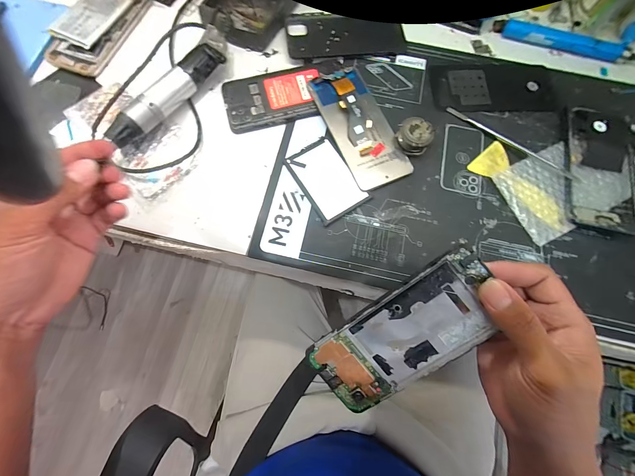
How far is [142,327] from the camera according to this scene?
3.359ft

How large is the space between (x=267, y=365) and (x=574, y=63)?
0.60 m

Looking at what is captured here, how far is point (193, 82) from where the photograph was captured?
32.2 cm

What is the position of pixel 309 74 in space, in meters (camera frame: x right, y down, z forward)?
(-0.009, -0.205, 0.345)

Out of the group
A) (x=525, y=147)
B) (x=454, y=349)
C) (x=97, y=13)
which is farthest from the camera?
(x=97, y=13)

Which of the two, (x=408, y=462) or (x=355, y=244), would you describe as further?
(x=408, y=462)

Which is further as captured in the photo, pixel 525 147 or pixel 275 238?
pixel 525 147

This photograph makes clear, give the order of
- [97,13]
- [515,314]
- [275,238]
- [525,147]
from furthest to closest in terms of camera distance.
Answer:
[97,13] → [525,147] → [275,238] → [515,314]

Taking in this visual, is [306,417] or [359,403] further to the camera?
[306,417]

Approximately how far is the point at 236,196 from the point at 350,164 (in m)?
0.14

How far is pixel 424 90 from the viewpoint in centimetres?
35.3

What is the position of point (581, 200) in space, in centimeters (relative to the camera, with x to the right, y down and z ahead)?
(28.9, -4.1, 30.1)

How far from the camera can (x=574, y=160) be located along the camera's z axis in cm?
31.6

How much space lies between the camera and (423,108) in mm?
346

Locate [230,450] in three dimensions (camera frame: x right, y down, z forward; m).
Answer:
(-0.111, 0.273, 0.353)

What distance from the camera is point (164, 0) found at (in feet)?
1.25

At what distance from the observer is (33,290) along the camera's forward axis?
7.64 inches

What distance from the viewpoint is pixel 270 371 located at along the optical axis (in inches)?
16.14

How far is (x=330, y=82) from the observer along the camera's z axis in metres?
0.33

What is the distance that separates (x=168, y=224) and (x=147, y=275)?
3.074ft

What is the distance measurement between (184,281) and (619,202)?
116.1cm

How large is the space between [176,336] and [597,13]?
1.30 metres

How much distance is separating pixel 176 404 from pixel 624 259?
1187 mm
